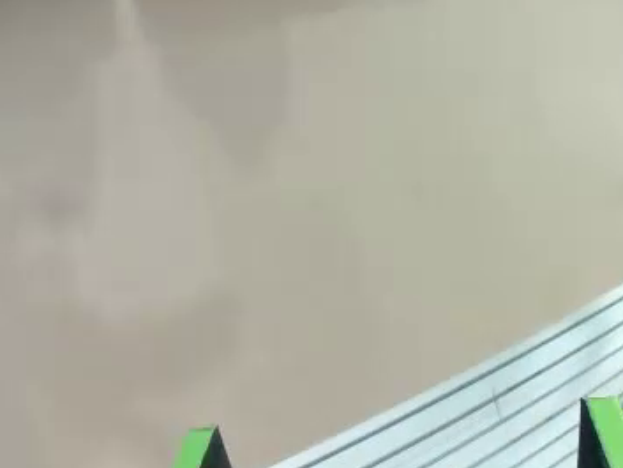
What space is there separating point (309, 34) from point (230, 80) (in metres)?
0.066

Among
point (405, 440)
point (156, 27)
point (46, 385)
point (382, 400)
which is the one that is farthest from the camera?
point (405, 440)

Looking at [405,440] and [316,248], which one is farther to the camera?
[405,440]

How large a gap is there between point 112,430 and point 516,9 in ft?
1.438

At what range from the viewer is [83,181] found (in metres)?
0.365

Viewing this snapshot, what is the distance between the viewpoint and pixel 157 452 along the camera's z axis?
0.380 m

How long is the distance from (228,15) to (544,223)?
0.972ft

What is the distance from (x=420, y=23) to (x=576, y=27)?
168 mm

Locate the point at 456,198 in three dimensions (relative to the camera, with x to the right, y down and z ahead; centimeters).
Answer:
(10.6, -2.6, 46.6)

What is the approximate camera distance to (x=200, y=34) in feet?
1.284

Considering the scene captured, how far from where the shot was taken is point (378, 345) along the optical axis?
17.36 inches

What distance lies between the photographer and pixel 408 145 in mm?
450

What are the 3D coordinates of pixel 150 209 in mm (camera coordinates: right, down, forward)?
(-97, -15, 381)

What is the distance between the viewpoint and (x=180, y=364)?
38.7 centimetres

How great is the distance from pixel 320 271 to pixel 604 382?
0.482m

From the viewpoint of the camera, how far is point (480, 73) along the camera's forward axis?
47.5cm

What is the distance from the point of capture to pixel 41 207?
0.355 m

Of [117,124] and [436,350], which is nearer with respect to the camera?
[117,124]

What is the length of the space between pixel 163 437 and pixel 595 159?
41.9 cm

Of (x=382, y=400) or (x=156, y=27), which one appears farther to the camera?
(x=382, y=400)

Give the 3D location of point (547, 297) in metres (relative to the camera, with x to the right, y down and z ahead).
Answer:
(0.194, 0.052, 0.502)

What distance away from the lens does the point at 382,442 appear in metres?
0.598

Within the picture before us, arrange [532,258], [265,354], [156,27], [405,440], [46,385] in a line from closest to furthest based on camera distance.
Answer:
[46,385] < [156,27] < [265,354] < [532,258] < [405,440]
